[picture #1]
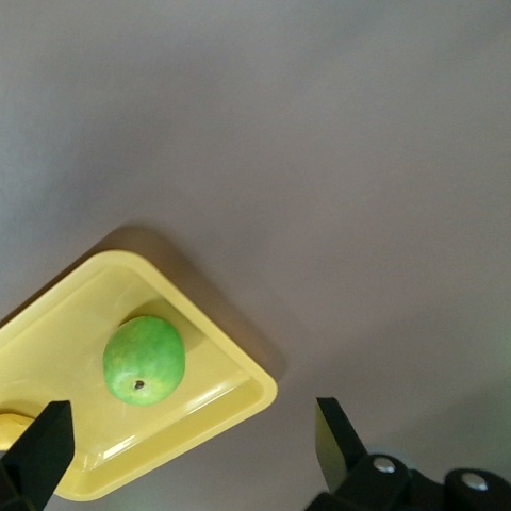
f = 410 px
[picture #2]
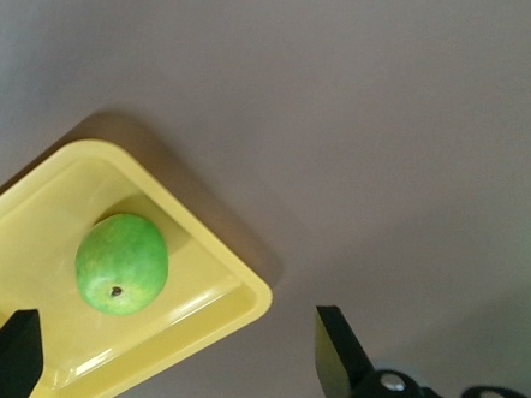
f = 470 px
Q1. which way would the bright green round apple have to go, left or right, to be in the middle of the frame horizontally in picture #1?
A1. right

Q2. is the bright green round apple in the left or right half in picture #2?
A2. left

